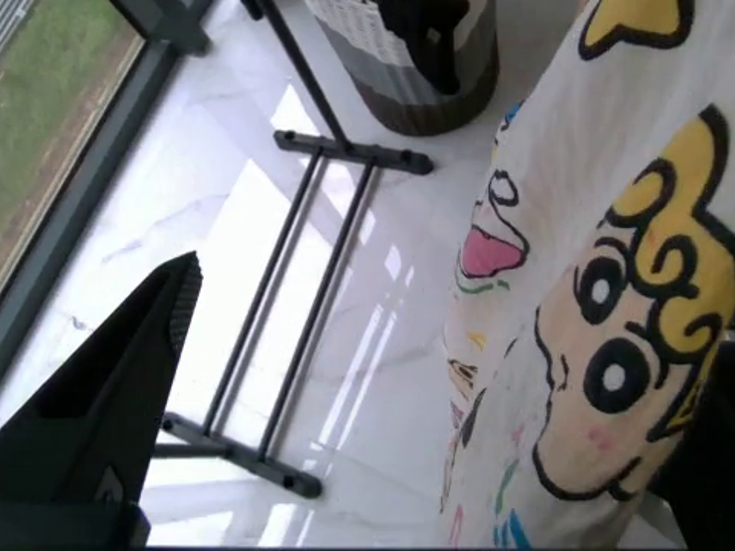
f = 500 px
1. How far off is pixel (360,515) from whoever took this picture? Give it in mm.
Around 923 millimeters.
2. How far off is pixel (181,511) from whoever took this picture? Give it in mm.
Around 993 millimeters.
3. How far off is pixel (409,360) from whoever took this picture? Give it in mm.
Around 1005 millimeters.
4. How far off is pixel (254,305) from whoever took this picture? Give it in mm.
Around 1104 millimeters.
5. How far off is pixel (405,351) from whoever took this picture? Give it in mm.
Around 1015 millimeters.
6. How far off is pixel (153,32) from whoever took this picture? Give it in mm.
Around 1387 millimeters.
